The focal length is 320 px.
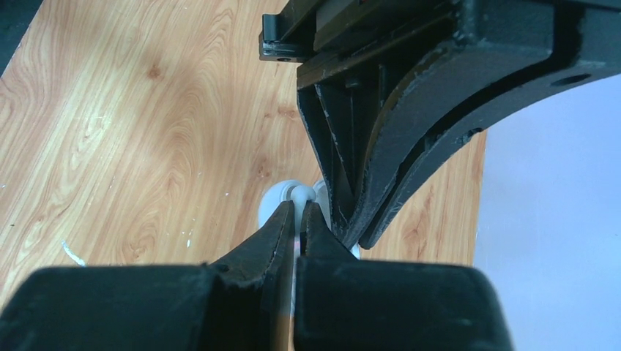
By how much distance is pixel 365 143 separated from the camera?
0.389 ft

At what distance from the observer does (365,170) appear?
10.9cm

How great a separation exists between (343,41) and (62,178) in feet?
1.110

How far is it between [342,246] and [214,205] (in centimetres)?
30.6

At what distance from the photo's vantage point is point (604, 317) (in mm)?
405

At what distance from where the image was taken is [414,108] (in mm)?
81

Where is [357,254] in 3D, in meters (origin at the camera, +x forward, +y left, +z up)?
(0.157, -0.025, -0.040)

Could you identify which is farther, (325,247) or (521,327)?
(521,327)

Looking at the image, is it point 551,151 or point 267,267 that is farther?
point 551,151

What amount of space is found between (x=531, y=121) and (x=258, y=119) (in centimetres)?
50.1

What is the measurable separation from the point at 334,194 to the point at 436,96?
8.2 cm

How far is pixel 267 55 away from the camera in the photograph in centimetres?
12.7

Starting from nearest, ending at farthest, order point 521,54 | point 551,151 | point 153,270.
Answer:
point 153,270
point 521,54
point 551,151

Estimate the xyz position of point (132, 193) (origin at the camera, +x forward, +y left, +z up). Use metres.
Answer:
(0.334, 0.187, -0.021)

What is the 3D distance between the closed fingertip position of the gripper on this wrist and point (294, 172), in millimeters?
278

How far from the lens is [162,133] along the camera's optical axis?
0.355 metres

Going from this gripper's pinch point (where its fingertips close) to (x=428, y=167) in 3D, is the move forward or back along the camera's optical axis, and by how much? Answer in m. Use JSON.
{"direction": "back", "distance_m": 0.036}

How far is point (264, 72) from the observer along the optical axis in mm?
423

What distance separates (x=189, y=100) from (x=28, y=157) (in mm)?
164

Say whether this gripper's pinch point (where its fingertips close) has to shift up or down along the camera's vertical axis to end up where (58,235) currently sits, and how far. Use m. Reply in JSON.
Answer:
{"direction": "down", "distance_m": 0.042}

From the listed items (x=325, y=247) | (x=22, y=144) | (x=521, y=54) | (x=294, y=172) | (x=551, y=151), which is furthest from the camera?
(x=551, y=151)

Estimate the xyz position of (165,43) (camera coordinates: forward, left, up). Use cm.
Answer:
(36.8, 16.7, 15.4)

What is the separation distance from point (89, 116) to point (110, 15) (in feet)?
0.385

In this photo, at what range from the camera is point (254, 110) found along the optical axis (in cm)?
41.0

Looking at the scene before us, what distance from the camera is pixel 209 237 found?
0.366 metres

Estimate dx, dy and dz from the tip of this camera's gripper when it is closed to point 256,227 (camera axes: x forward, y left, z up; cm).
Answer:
(24.4, 5.7, -4.9)

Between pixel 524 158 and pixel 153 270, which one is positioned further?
pixel 524 158
